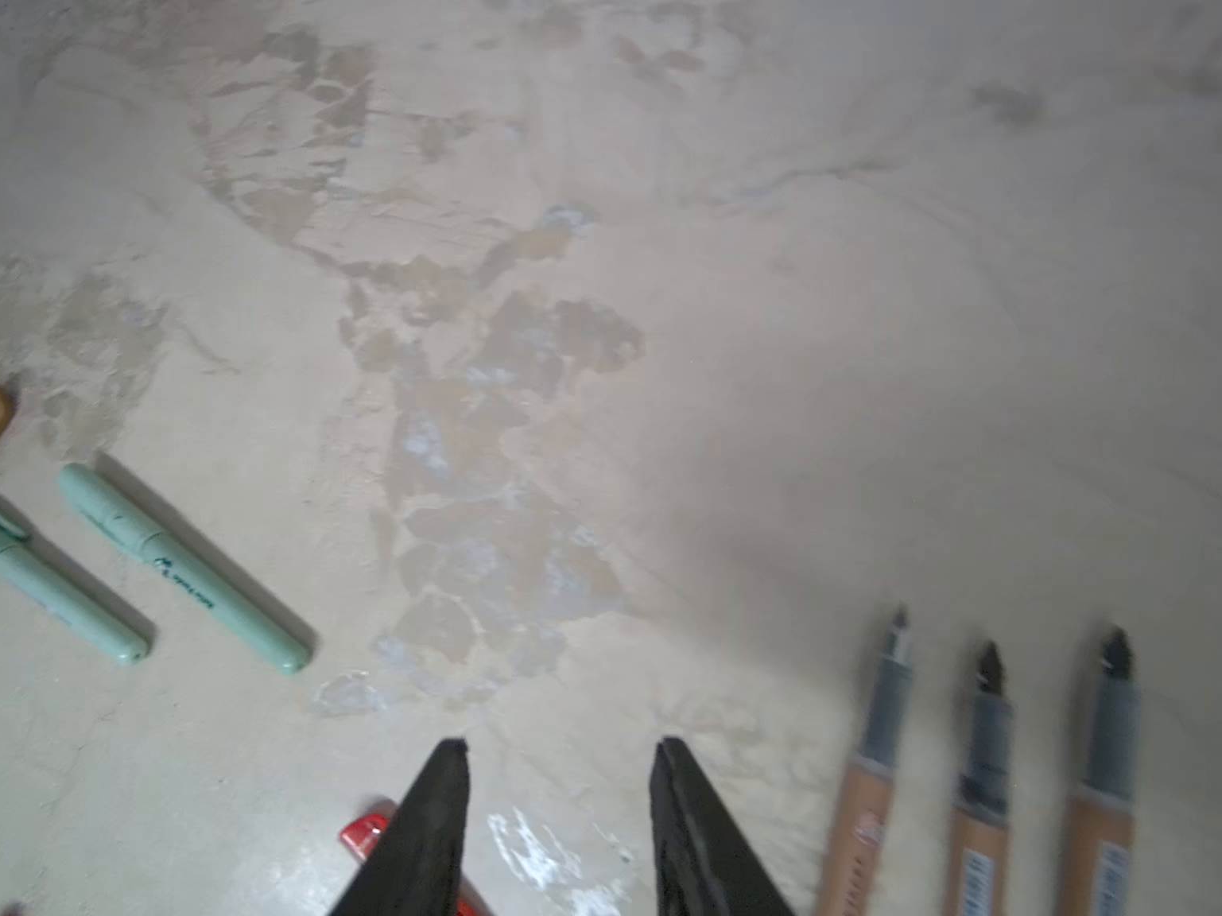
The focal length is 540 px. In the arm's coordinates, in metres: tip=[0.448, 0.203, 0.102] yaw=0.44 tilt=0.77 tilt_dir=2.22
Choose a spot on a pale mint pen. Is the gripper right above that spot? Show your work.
Pale mint pen: at (110, 511)
Going straight down, the gripper lands at: (607, 712)
Error right in the image: about -0.197 m
Error up in the image: about 0.068 m
Image right, in the arm's axes = (cos(yaw), sin(yaw)) = (cos(0.44), sin(0.44)) = (0.905, 0.426)
Image up, in the arm's axes = (-sin(yaw), cos(yaw)) = (-0.426, 0.905)
Move = error right * image right + error up * image up = -0.197 * (0.905, 0.426) + 0.068 * (-0.426, 0.905) = (-0.207, -0.022) m
Goal = tip + move = (0.448, 0.203) + (-0.207, -0.022) = (0.241, 0.181) m
Distance to move = sqrt((-0.207)^2 + (-0.022)^2) = 0.208 m
Lined up (within 0.02 m)? 0.208 >= 0.02, so no
